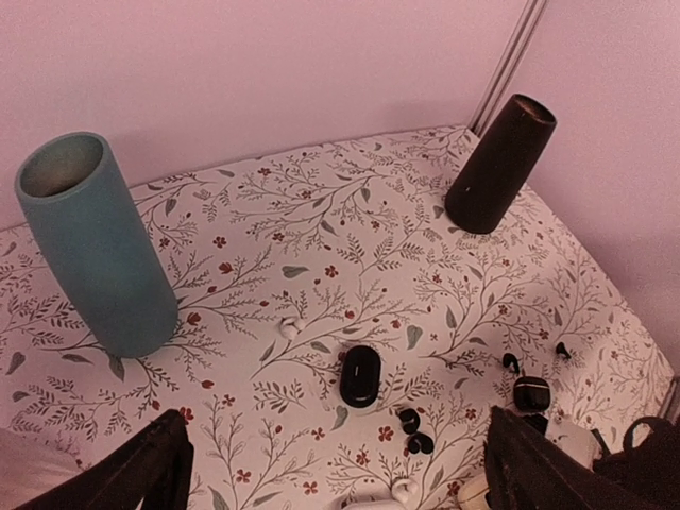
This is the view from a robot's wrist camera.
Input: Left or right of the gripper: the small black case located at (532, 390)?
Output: right
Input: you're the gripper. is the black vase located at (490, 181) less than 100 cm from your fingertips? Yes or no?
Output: Yes
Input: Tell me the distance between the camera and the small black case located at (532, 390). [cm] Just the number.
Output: 36.5
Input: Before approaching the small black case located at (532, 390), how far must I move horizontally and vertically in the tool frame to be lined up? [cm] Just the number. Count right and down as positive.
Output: (23.1, 21.9)
